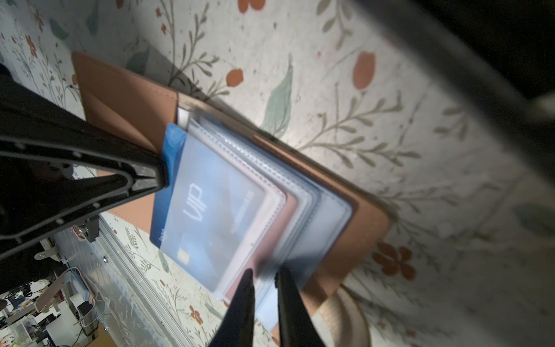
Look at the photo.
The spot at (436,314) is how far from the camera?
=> 2.7 in
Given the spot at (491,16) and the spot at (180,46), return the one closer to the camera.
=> the spot at (491,16)
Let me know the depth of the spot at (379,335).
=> 3.3 in
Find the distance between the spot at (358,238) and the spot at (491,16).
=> 2.5 in
